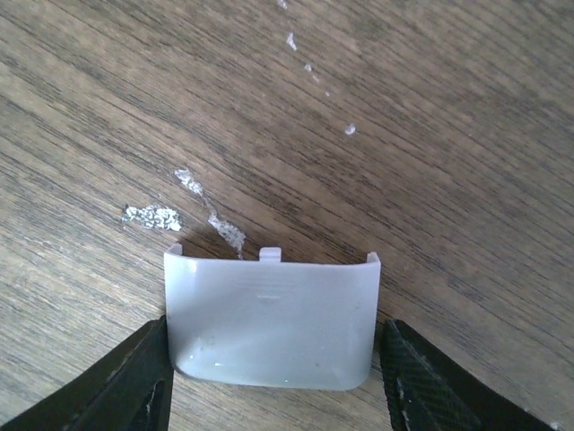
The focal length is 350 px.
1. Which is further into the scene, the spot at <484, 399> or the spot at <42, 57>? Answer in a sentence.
It's the spot at <42, 57>.
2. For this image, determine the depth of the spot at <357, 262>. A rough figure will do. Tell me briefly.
Depth: 93mm.
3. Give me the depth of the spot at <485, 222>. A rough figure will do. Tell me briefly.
89mm.
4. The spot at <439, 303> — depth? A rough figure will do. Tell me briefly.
Depth: 94mm.
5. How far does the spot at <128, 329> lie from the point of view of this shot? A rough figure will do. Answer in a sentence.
The camera is 101mm from the spot at <128, 329>.
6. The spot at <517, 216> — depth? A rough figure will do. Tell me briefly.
Somewhere near 88mm.
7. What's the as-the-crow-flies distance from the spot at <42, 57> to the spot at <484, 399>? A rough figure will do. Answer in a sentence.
It's about 121mm.
